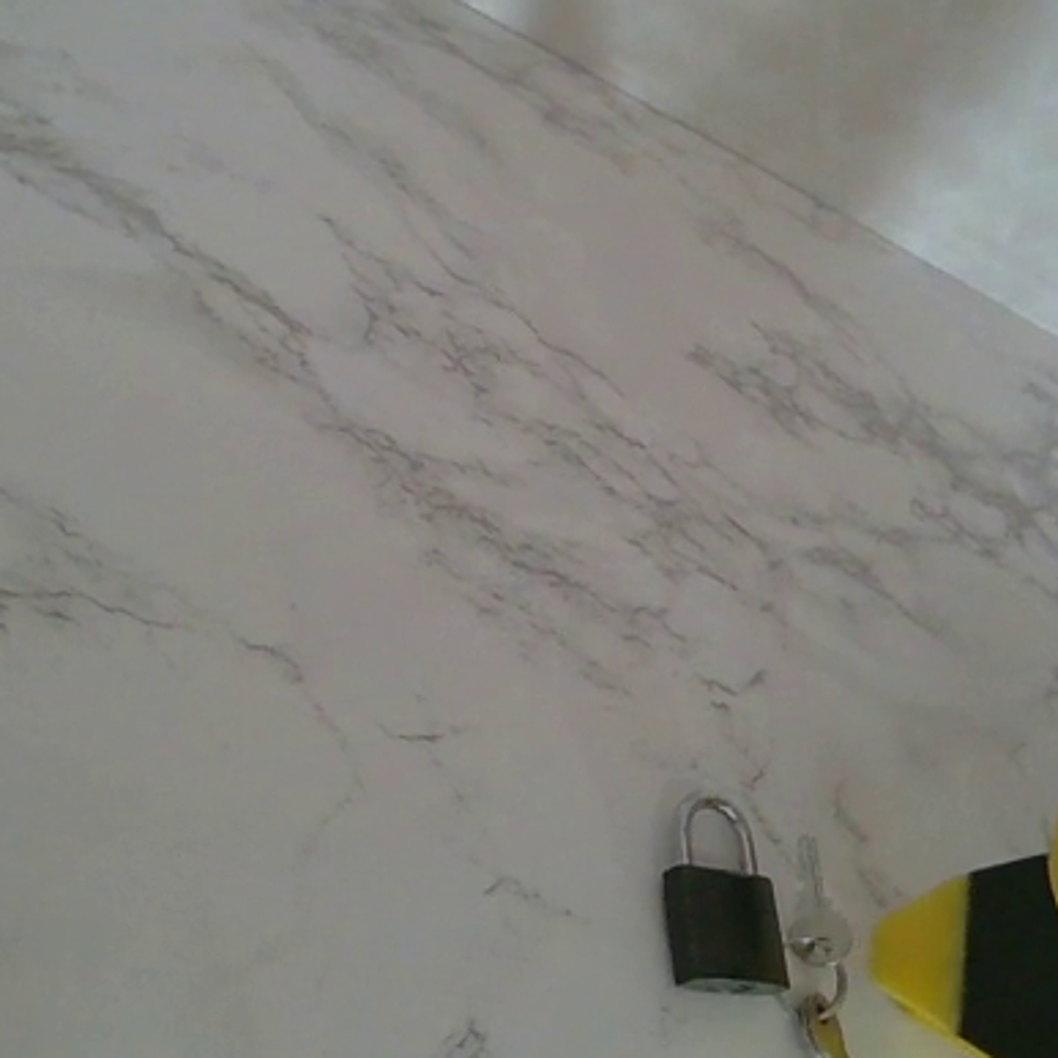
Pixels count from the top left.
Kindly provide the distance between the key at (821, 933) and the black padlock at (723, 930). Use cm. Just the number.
4.6
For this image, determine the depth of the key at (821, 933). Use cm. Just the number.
29.7
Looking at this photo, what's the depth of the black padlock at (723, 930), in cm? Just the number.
26.8
